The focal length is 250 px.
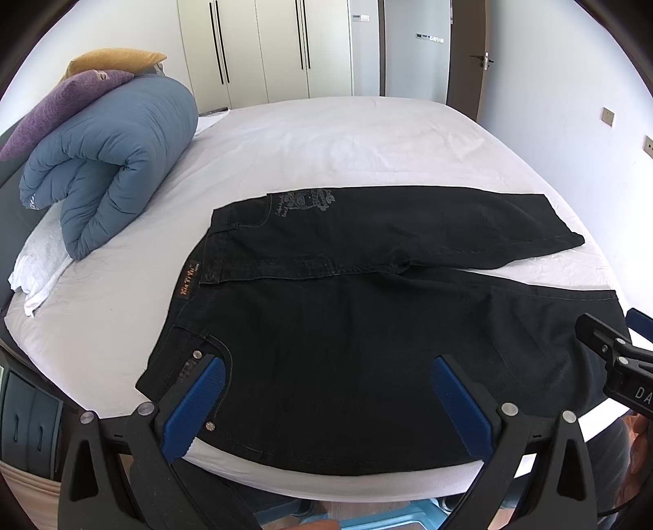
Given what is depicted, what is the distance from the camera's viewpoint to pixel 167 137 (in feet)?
1.609

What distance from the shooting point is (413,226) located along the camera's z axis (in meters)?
0.367

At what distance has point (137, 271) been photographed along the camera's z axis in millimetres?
375

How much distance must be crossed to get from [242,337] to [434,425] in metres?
0.233

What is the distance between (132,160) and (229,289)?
16.71 inches

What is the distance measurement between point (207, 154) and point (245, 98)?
2.690 m

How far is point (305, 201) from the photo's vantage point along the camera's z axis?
1.370ft

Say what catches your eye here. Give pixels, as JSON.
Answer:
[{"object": "folded blue duvet", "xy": [109, 162]}]

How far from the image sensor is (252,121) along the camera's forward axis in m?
0.808

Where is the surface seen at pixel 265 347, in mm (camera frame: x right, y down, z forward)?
(-64, 76, 270)

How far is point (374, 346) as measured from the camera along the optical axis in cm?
26.6

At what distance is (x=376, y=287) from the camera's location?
31.0 cm

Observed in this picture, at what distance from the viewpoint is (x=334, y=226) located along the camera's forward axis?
0.379 metres

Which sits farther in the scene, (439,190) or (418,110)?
(418,110)

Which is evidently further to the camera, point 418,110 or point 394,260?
point 418,110

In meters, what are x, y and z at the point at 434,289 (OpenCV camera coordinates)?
(0.142, 0.013, 0.302)

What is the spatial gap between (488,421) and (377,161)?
592 millimetres

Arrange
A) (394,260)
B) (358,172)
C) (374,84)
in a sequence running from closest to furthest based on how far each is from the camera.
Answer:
(394,260), (358,172), (374,84)
